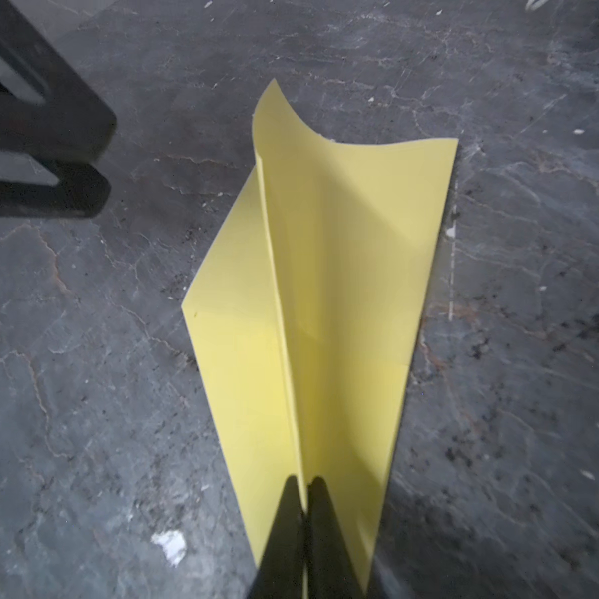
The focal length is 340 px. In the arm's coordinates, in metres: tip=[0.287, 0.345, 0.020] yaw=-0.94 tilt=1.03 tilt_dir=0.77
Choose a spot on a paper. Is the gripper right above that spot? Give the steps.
Paper: pixel (363, 250)
Going straight down, the gripper lands at: (312, 494)
Error right in the picture ≈ 0.024 m
Error up in the picture ≈ 0.080 m
Picture right, in the arm's axes = (cos(yaw), sin(yaw)) = (cos(-0.94), sin(-0.94)) = (0.590, -0.808)
Picture up, in the arm's axes = (-sin(yaw), cos(yaw)) = (0.808, 0.590)
Move = error right · picture right + error up · picture up = 0.024 · (0.590, -0.808) + 0.080 · (0.808, 0.590) = (0.079, 0.028) m
Goal = tip + move = (0.287, 0.345) + (0.079, 0.028) = (0.366, 0.373) m
Distance to move = √(0.079² + 0.028²) = 0.084 m
Lined up (within 0.02 m)? 0.084 ≥ 0.02, so no
